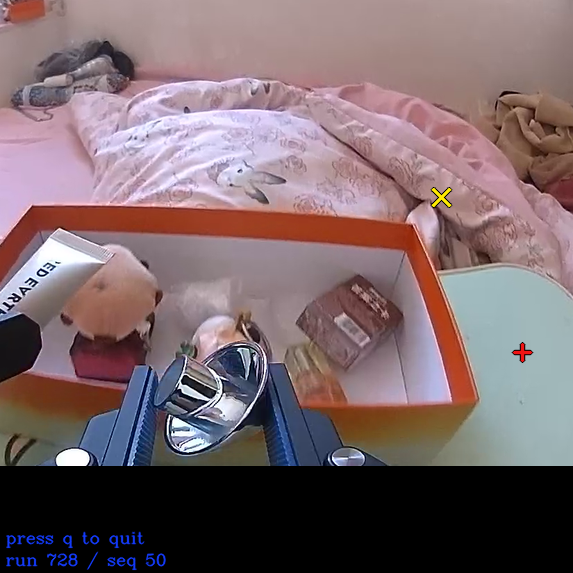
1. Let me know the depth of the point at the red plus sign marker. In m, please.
0.262 meters
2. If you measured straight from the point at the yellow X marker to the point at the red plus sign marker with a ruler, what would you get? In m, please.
0.215 meters
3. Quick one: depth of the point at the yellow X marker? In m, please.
0.442 meters
